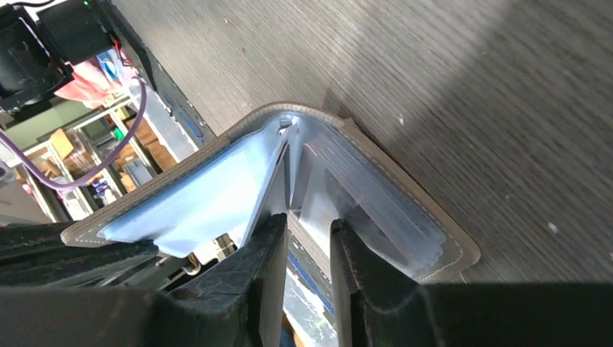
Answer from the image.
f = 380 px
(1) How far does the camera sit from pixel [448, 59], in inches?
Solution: 3.1 in
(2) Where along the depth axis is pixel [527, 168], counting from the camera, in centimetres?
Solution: 7.6 cm
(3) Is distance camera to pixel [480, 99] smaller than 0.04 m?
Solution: No
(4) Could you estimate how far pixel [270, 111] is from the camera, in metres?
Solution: 0.123 m
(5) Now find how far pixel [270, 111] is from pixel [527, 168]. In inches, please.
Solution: 3.0 in
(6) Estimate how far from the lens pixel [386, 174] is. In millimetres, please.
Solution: 118 mm
